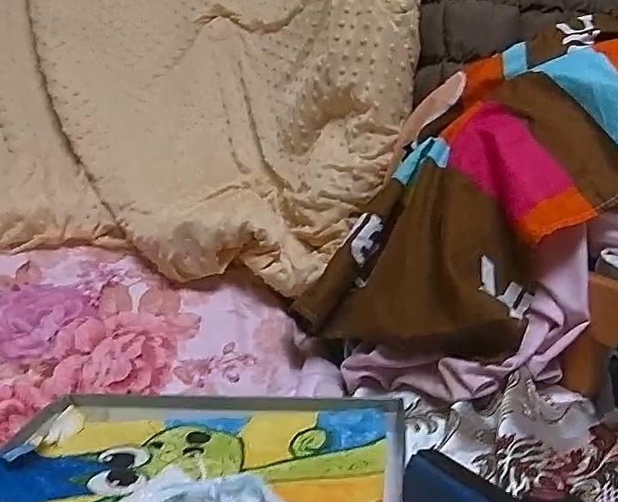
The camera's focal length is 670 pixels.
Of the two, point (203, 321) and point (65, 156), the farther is point (65, 156).
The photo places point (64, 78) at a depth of 974 millimeters.
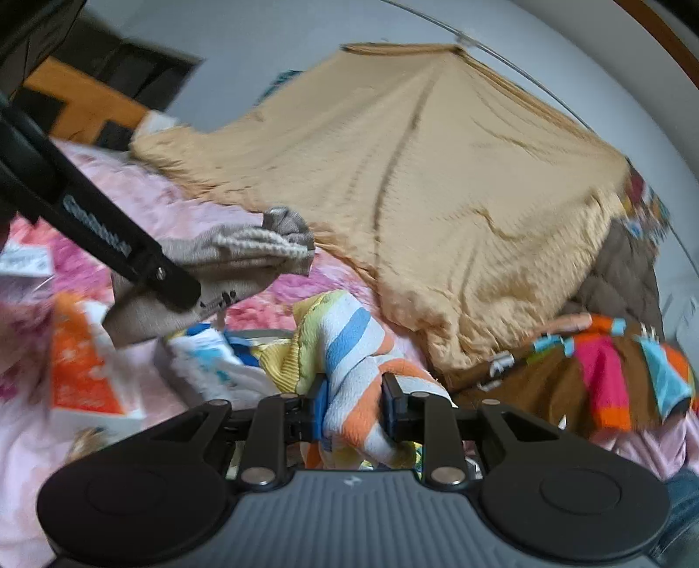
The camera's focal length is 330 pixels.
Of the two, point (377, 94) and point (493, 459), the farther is point (377, 94).
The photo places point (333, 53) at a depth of 1039 millimeters.
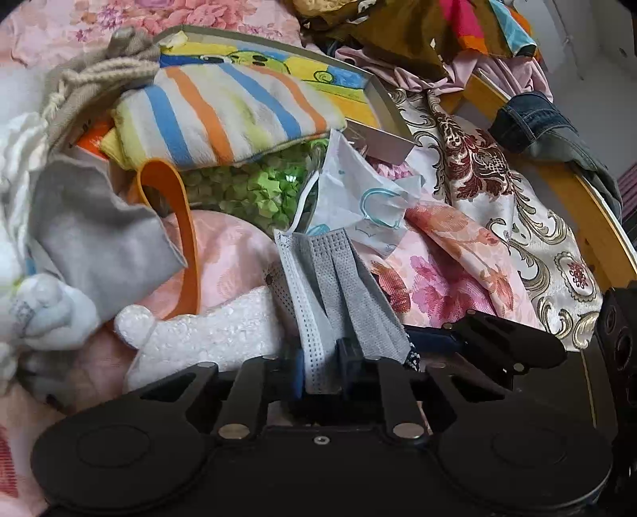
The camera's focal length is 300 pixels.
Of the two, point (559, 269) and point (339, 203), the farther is point (559, 269).
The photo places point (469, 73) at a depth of 431 millimeters.
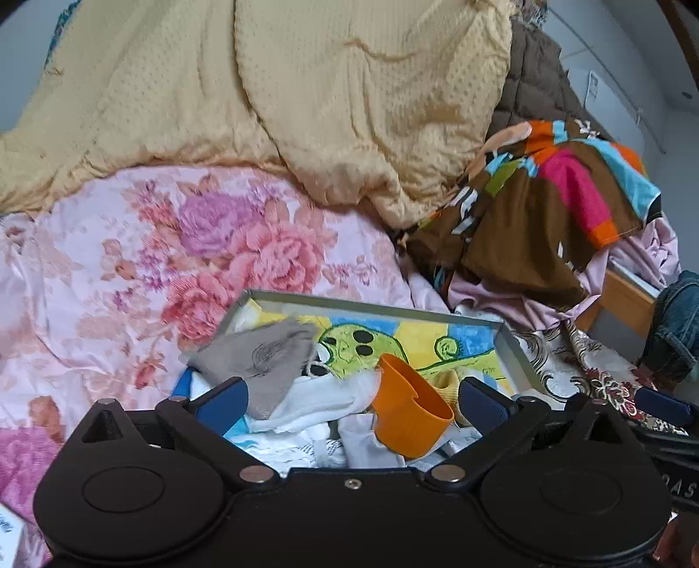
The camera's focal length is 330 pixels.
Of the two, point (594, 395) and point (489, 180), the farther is point (489, 180).
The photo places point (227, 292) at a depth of 419 millimeters.
